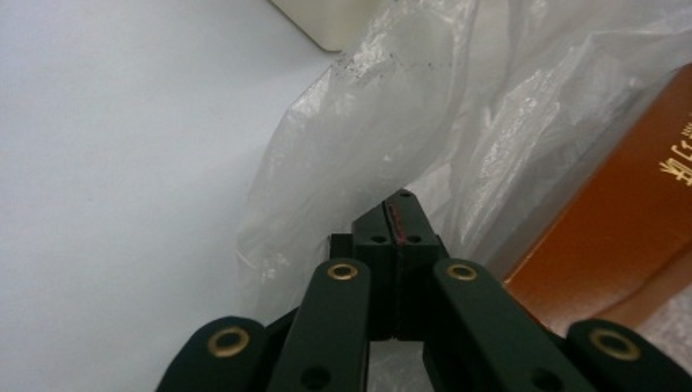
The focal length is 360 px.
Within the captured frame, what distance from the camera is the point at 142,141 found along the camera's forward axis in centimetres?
13.0

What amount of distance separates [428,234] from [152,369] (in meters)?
0.081

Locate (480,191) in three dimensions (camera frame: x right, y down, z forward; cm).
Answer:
(4.6, -0.2, 12.2)

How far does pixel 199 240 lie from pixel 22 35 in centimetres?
12.5

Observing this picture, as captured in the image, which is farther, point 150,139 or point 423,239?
point 150,139

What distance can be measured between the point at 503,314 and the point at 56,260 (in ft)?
0.399

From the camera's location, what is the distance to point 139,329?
99 millimetres

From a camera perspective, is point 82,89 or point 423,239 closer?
point 423,239

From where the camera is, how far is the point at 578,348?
0.183ft

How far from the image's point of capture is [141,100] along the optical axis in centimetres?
13.9

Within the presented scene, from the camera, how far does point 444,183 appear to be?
4.79 inches

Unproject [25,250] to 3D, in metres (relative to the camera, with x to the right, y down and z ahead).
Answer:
(-0.096, 0.016, 0.105)

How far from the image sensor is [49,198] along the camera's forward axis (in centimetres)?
11.4

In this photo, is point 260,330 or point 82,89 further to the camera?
point 82,89

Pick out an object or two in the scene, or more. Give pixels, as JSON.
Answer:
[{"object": "bag", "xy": [390, 147]}, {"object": "box", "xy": [621, 221]}]

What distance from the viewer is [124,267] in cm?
10.7

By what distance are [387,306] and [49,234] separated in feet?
0.347

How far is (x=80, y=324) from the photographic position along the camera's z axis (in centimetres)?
9.7
